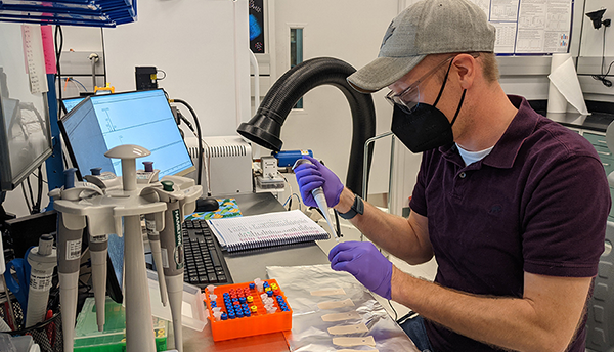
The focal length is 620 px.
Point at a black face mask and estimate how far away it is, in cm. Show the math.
Position in the image: (424, 125)
Opposite edges: (397, 137), (462, 105)
Apparent size = √((462 − 397)² + (137 − 105)²) = 72 px
True size ≈ 14.0 cm
Distance from the camera = focal length × true size ÷ apparent size = 620 × 14.0 ÷ 72 = 120.6 cm
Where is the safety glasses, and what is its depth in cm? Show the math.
Position in the image: (413, 88)
Opposite edges: (393, 105), (478, 52)
Apparent size = √((478 − 393)² + (105 − 52)²) = 100 px
True size ≈ 19.4 cm
Distance from the camera = focal length × true size ÷ apparent size = 620 × 19.4 ÷ 100 = 120.3 cm
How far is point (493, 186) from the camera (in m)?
1.151
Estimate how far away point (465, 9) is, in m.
1.116
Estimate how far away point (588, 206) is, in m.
1.021
